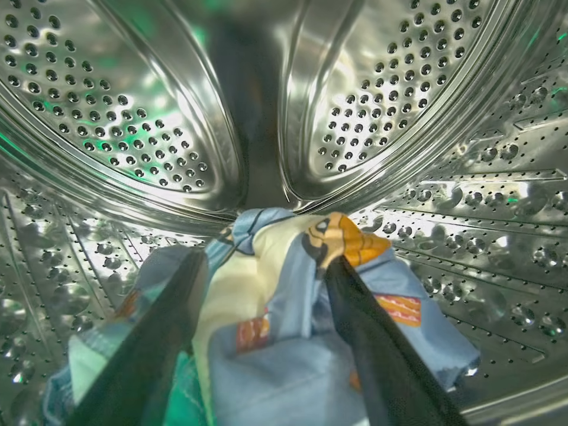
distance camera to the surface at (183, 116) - 29.3 centimetres
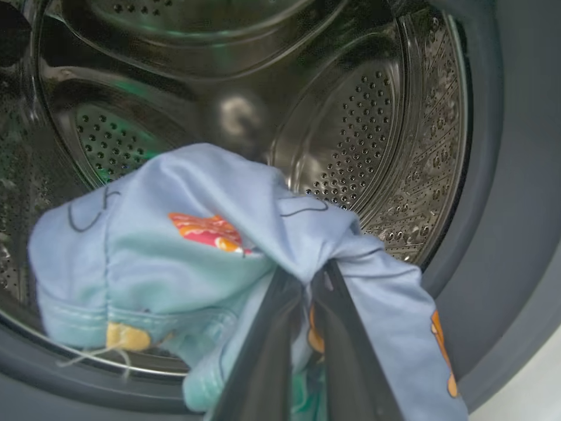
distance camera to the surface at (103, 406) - 19.5 centimetres
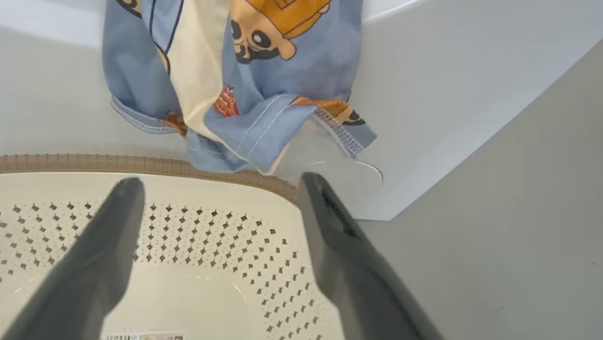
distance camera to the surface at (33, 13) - 17.5 centimetres
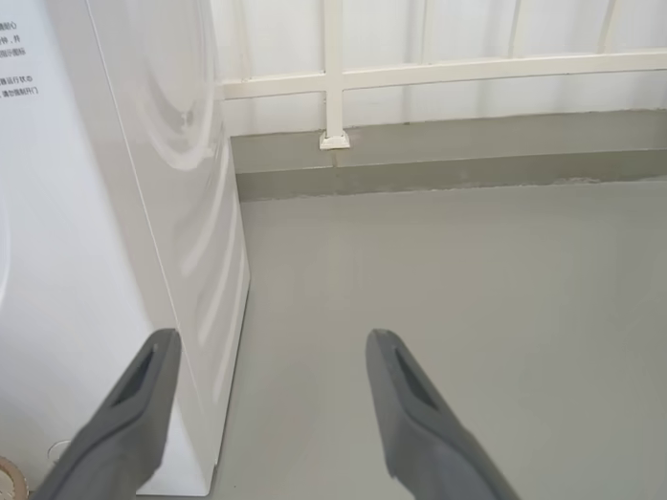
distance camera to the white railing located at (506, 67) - 108.0 centimetres
